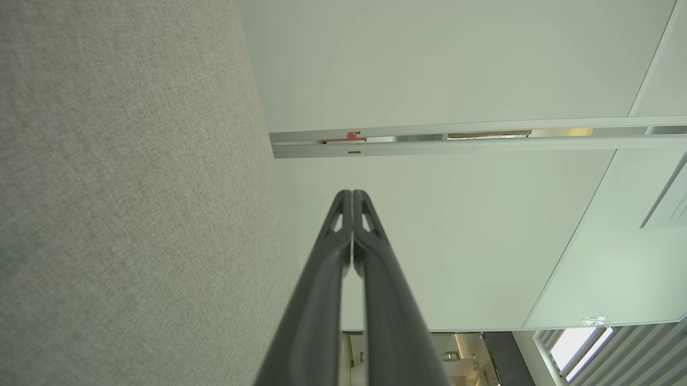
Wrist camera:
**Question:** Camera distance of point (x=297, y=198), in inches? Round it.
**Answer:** 33 inches

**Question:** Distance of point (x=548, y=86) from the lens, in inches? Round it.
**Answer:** 25 inches

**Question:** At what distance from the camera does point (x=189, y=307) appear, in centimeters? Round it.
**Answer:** 20 centimeters

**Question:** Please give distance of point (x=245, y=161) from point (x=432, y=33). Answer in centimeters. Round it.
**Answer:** 54 centimeters

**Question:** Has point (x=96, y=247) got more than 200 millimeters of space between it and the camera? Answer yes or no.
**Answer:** no

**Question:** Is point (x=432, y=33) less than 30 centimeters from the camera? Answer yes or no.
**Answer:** no

